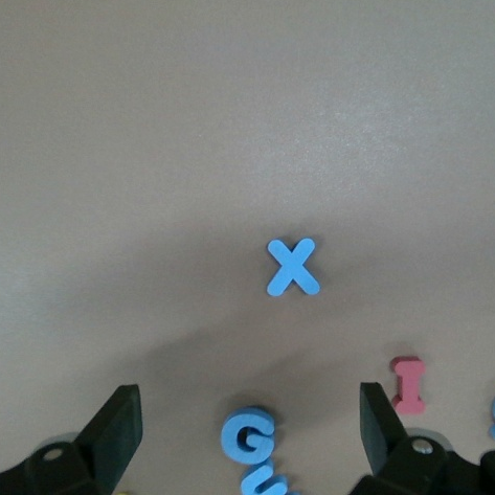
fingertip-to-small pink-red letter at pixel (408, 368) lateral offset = right: 84 millimeters
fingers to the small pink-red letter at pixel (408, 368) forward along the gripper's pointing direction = 58 millimeters
